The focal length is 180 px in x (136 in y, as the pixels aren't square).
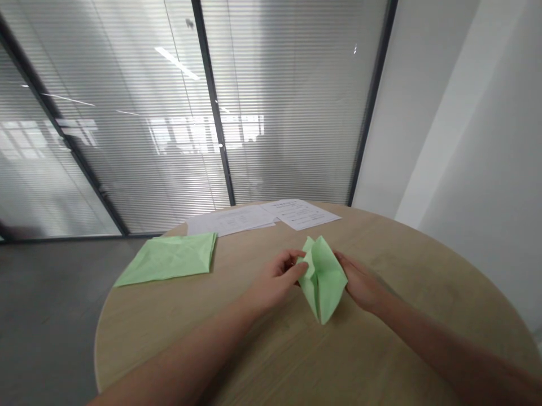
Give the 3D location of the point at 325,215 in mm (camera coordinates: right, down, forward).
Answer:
(217, 63, 721)

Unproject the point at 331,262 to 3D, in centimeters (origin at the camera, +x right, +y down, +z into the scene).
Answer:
(9.2, 12.0, 27.5)

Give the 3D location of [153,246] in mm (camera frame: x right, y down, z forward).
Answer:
(-346, 169, 530)

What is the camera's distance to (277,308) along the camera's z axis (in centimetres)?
33.1

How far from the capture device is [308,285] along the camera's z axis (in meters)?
0.28

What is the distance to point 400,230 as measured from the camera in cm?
57.9

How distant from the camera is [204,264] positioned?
0.44 m

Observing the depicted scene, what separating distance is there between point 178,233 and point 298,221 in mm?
425

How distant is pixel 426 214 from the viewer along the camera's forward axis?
1127 millimetres

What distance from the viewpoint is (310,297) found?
28.5 cm

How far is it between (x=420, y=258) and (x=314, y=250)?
35.8 cm

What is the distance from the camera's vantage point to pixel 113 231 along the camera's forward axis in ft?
6.17

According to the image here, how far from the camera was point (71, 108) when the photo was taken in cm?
597.6

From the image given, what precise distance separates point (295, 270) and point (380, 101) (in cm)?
163.0

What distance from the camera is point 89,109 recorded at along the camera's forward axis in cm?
615.0
